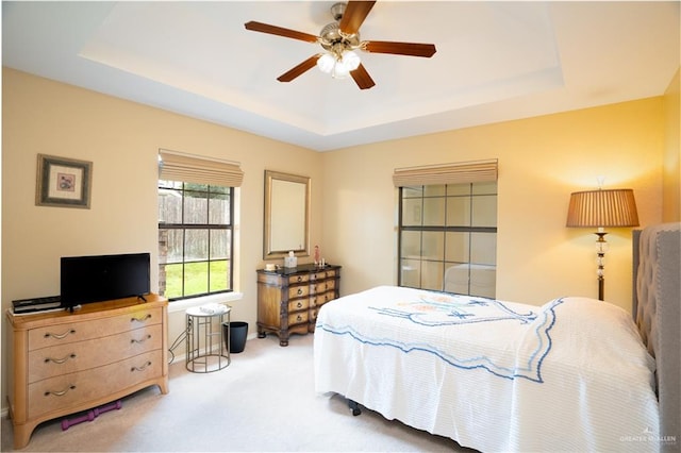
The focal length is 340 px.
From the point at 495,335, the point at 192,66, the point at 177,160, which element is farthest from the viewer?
the point at 177,160

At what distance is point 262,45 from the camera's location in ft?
9.08

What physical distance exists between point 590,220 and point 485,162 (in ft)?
3.80

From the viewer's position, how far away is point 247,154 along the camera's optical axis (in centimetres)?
400

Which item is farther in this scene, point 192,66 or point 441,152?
point 441,152

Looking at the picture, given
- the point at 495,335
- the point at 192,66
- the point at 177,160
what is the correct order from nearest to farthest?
1. the point at 495,335
2. the point at 192,66
3. the point at 177,160

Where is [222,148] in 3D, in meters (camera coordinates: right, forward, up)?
(-1.30, 3.75, 0.86)

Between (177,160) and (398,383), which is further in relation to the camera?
(177,160)

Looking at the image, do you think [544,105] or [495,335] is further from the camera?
[544,105]

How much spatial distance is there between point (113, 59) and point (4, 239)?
1512 mm

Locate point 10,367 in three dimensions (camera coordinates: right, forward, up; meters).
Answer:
(-2.42, 2.49, -1.03)

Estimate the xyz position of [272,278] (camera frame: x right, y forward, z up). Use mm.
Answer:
(-784, 3953, -599)

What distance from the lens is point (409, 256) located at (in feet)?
14.2

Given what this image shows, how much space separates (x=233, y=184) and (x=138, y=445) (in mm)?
2477

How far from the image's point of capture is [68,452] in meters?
2.09

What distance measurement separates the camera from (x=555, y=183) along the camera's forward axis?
319cm

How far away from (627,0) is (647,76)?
1094mm

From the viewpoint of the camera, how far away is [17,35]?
2.07 m

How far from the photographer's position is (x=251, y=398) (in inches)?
106

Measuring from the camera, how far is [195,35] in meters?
2.55

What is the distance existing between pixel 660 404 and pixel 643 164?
7.31ft

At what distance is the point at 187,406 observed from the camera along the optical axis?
257cm

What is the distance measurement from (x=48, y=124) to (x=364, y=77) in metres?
2.43
